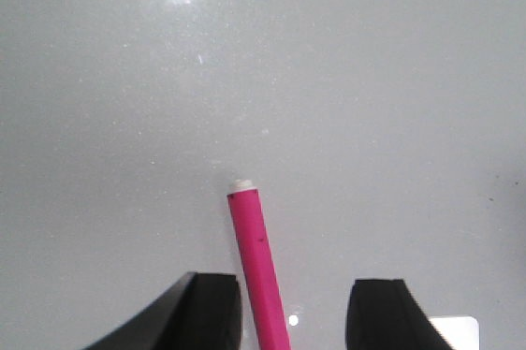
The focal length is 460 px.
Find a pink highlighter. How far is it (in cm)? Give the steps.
Position in the image: (244, 199)
Edges: (251, 305), (280, 298)
Size in the image = √((280 - 251)² + (305 - 298)²) = 30 px
True size ≈ 1.5 cm
Distance from the camera = focal length · true size / size in the image = 460 · 1.5 / 30 = 23.0 cm
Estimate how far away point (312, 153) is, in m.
0.246
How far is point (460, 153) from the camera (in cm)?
25.4
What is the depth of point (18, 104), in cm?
23.1
